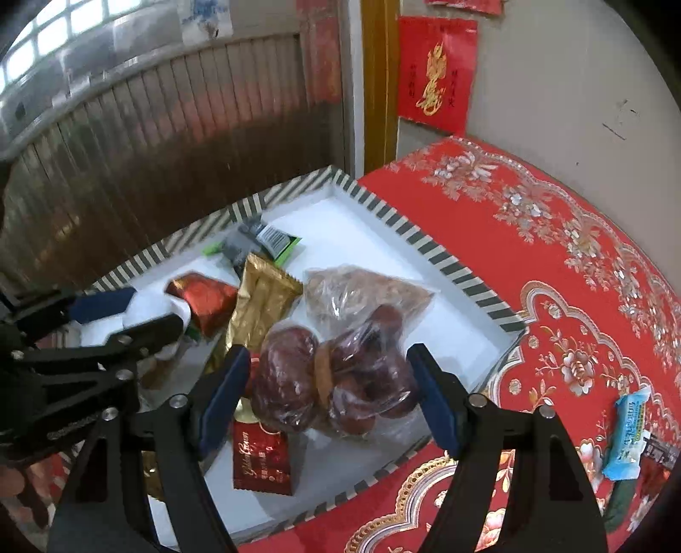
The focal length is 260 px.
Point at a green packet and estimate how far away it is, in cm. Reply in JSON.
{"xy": [249, 237], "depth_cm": 19.6}
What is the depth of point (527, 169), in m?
0.332
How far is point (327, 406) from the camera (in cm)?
9.5
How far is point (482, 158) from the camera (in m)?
0.345
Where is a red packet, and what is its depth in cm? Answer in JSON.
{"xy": [443, 102], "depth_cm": 39.9}
